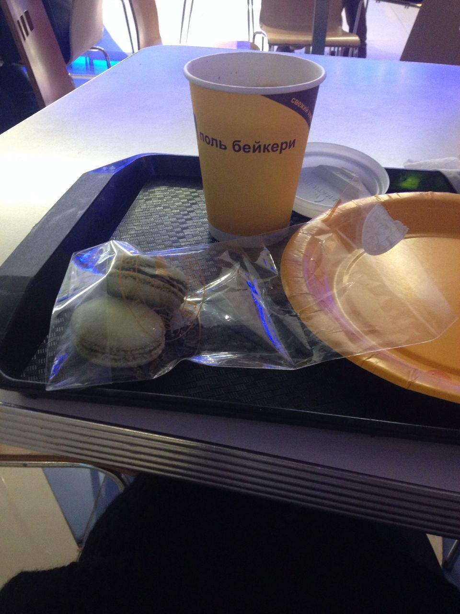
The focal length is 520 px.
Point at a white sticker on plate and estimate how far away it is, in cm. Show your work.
Position in the image: (381, 231)
Edge pixels: (372, 254), (387, 212)
Size in pixels = √((387 - 372)² + (254 - 212)²) = 45 px
Actual size ≈ 2.7 cm
Depth = focal length × actual size / size in pixels = 520 × 2.7 / 45 = 31.2 cm
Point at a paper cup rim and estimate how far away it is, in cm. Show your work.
Position in the image: (254, 88)
Edge pixels: (184, 74), (324, 78)
Size in pixels = √((324 - 184)² + (78 - 74)²) = 140 px
Actual size ≈ 7.2 cm
Depth = focal length × actual size / size in pixels = 520 × 7.2 / 140 = 26.7 cm
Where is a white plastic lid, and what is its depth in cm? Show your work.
Position in the image: (336, 177)
Edge pixels: (298, 186), (381, 166)
Size in pixels = √((381 - 298)² + (186 - 166)²) = 85 px
Actual size ≈ 6.6 cm
Depth = focal length × actual size / size in pixels = 520 × 6.6 / 85 = 40.4 cm
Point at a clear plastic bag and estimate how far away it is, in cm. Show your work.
Position in the image: (237, 303)
Edge pixels: (50, 324), (431, 282)
Size in pixels = √((431 - 50)² + (324 - 282)²) = 383 px
Actual size ≈ 20.3 cm
Depth = focal length × actual size / size in pixels = 520 × 20.3 / 383 = 27.6 cm
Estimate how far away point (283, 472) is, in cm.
23.4
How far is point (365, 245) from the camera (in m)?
0.313
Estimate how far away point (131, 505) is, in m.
0.356
